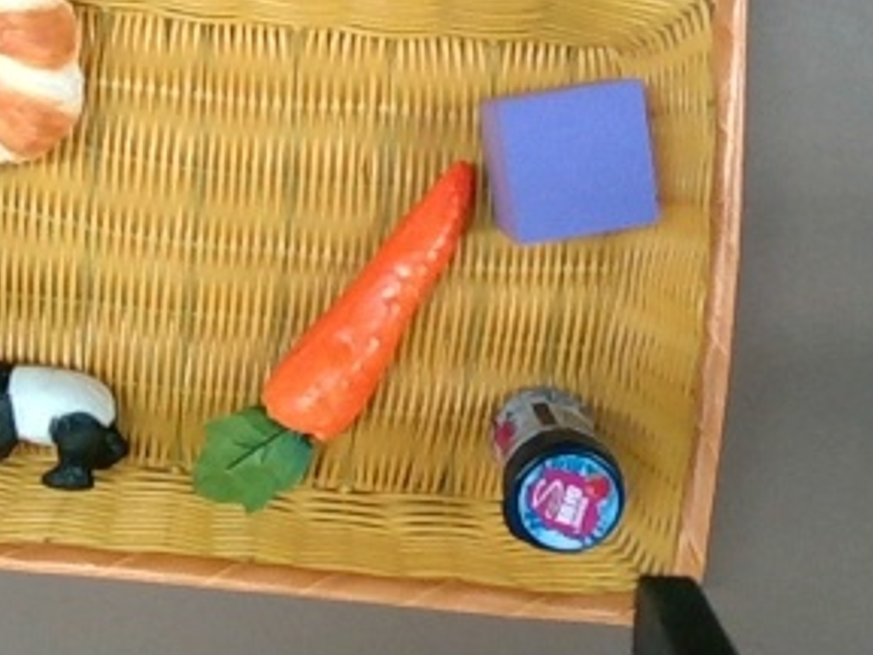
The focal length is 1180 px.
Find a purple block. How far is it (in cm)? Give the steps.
Location: (571, 156)
Edge pixels: (490, 174), (649, 151)
Span in pixels = √((649 - 490)² + (174 - 151)²) = 161 px
True span ≈ 6.6 cm
Depth = focal length · true span / span in pixels = 1180 · 6.6 / 161 = 48.4 cm
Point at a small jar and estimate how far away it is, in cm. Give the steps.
Location: (565, 498)
Edge pixels: (505, 477), (612, 460)
Span in pixels = √((612 - 505)² + (477 - 460)²) = 108 px
True span ≈ 4.4 cm
Depth = focal length · true span / span in pixels = 1180 · 4.4 / 108 = 48.1 cm
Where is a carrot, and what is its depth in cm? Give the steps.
Location: (322, 386)
Edge pixels: (287, 426), (469, 215)
Span in pixels = √((469 - 287)² + (426 - 215)²) = 279 px
True span ≈ 12.4 cm
Depth = focal length · true span / span in pixels = 1180 · 12.4 / 279 = 52.4 cm
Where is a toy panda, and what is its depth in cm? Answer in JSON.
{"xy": [19, 401], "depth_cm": 52.4}
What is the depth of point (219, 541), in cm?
51.8
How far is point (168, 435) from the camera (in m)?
0.555
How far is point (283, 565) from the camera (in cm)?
50.6
